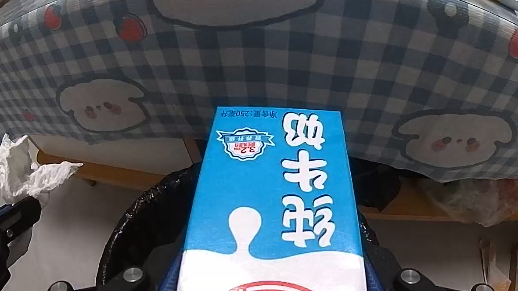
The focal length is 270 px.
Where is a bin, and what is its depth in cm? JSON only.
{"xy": [123, 233], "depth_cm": 24.1}
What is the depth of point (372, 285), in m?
0.076
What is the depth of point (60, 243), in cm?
47.0
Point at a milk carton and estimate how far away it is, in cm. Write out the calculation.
Pixel: (272, 220)
Opposite edges: (187, 226), (359, 229)
Apparent size = sqrt((359 - 187)^2 + (229 - 226)^2) = 172 px
True size ≈ 6.2 cm
Distance = focal length * true size / apparent size = 270 * 6.2 / 172 = 9.7 cm
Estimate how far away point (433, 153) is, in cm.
21.7
